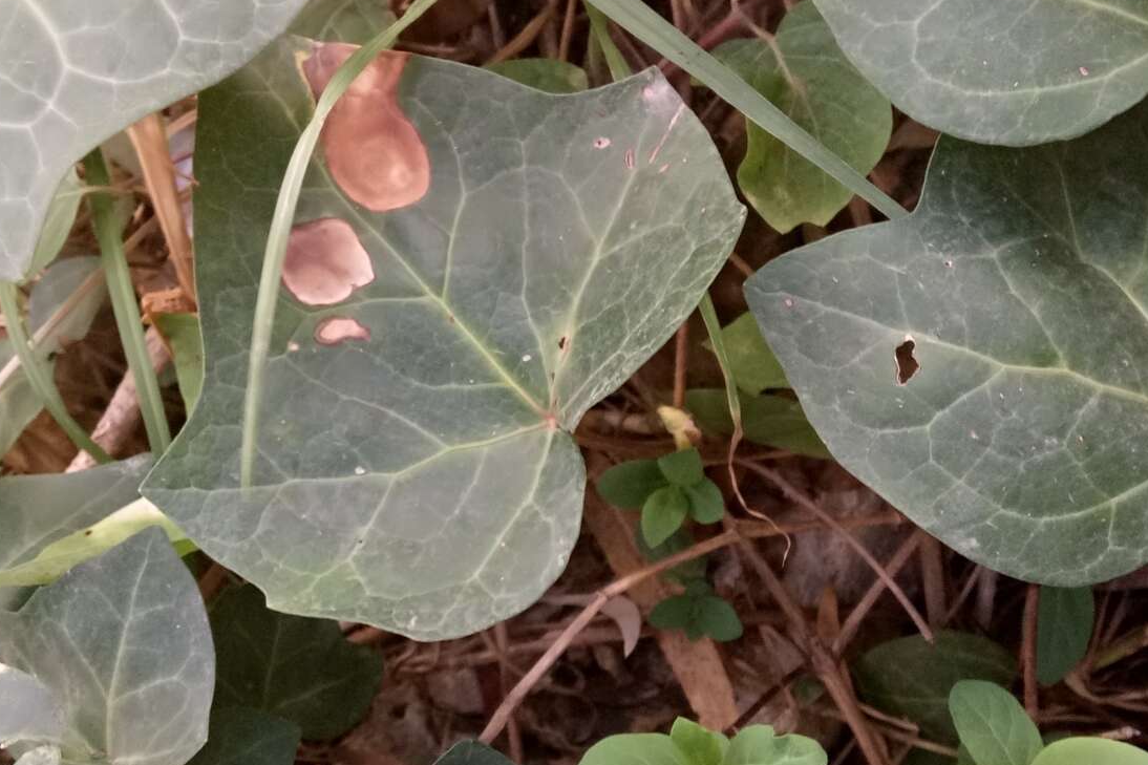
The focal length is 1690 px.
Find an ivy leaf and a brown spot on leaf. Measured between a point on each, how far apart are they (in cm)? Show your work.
Ivy leaf: at (1147, 320), depth ≈ 20.1 cm
Brown spot on leaf: at (369, 130), depth ≈ 21.0 cm
Gap across the image ≈ 9.6 cm
Depth gap = 21.0 - 20.1 = 0.9 cm
Distance = sqrt(gap across the image^2 + depth gap^2) = sqrt(9.6^2 + 0.9^2) = 9.6 cm
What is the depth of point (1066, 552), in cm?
19.4
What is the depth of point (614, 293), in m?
0.201
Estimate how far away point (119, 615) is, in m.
0.215
